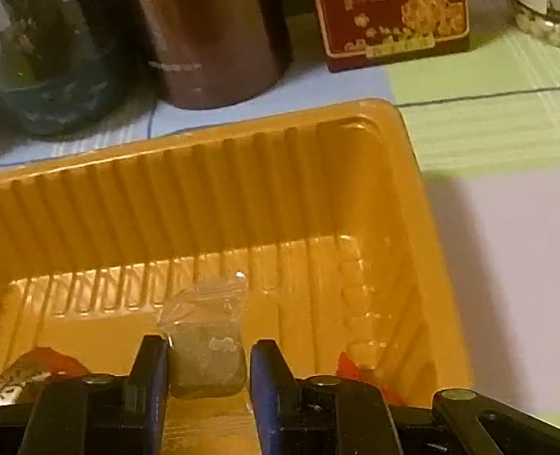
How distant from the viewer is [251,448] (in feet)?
0.824

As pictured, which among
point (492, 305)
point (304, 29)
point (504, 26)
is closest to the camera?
point (492, 305)

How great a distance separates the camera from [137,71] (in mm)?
438

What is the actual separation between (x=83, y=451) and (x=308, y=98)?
359 mm

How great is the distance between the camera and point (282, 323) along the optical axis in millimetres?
292

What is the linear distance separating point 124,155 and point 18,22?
14.3 cm

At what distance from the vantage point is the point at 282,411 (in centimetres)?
9.9

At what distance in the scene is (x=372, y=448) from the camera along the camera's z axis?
2.98 inches

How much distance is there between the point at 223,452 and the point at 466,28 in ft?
1.045

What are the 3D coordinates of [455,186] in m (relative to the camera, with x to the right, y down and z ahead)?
(0.099, -0.022, 0.333)

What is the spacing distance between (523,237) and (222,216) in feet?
0.519

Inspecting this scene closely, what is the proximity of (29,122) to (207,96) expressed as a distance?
0.131m

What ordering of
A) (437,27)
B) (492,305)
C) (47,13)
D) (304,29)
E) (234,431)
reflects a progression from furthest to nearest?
(304,29), (437,27), (47,13), (492,305), (234,431)

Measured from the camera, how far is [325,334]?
0.284m

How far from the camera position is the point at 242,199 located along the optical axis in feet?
1.019

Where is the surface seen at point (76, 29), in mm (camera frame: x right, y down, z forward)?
(-134, -133, 379)

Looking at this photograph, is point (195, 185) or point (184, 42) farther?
point (184, 42)

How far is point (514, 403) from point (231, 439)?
123mm

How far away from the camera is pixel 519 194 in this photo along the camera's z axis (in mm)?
321

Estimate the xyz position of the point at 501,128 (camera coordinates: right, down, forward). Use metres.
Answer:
(0.138, -0.060, 0.357)

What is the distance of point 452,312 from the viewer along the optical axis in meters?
0.207

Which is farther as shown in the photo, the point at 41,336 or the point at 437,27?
the point at 437,27

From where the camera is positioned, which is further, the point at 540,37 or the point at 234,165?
the point at 540,37
